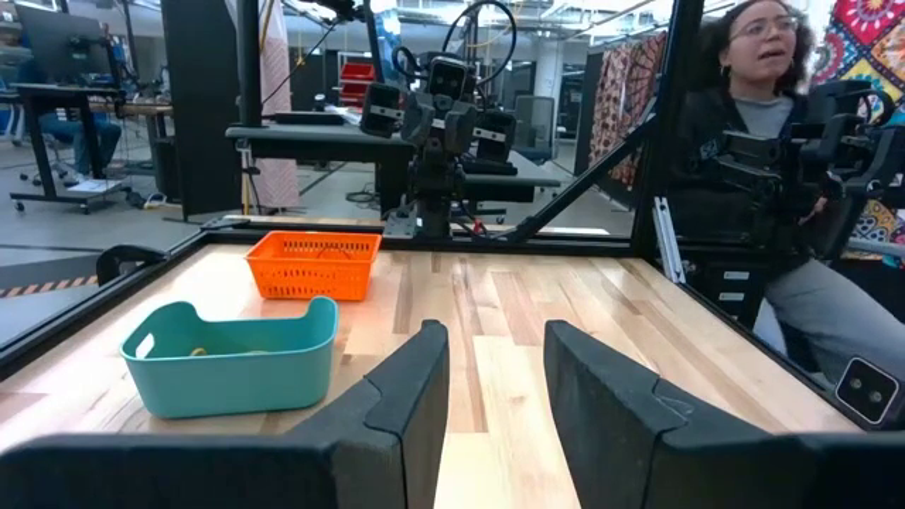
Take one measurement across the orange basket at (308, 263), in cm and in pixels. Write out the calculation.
Physical size: about 14.0 cm
Opposite edges: (249, 263), (370, 267)
Size in the image = sqrt((370 - 249)^2 + (267 - 263)^2) = 121 px
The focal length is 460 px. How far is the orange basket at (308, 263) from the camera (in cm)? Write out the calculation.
Distance = focal length * physical size / size in the image = 460 * 14.0 / 121 = 53.2 cm
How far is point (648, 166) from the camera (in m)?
0.74
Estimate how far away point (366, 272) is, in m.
0.55
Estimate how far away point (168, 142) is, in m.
3.69
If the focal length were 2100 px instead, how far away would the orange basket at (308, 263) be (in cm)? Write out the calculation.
Distance = focal length * physical size / size in the image = 2100 * 14.0 / 121 = 243.0 cm
